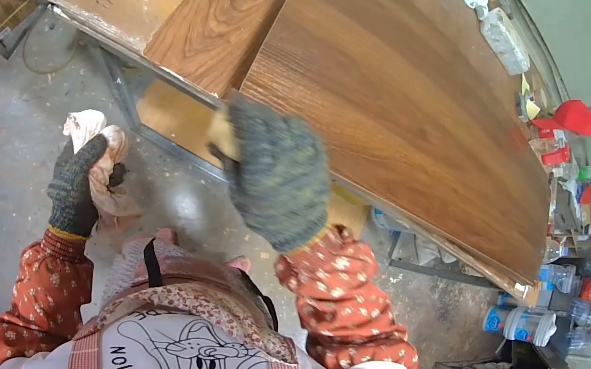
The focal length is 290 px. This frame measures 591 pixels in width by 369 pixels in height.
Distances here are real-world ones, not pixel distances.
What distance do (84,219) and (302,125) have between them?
267 millimetres

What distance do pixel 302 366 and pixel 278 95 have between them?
270 mm

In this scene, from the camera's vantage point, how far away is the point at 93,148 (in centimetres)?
26.9

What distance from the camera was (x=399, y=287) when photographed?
166.7 cm

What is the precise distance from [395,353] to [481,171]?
354mm

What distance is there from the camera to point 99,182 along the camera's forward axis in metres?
0.293

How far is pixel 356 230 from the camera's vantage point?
152.5cm

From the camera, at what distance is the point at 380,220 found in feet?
4.897

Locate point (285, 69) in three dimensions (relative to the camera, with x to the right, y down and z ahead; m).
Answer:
(-0.009, -0.127, 0.302)

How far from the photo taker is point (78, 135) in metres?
0.275

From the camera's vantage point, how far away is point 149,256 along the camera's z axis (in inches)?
16.77

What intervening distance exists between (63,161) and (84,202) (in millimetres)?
59

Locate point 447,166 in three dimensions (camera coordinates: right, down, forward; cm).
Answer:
(23.6, -2.3, 40.3)

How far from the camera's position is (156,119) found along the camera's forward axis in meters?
1.083

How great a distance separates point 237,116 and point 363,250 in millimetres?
193

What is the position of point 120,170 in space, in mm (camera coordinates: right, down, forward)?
(-223, -14, 323)

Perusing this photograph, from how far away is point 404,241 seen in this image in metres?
1.645

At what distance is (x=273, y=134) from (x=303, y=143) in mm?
28
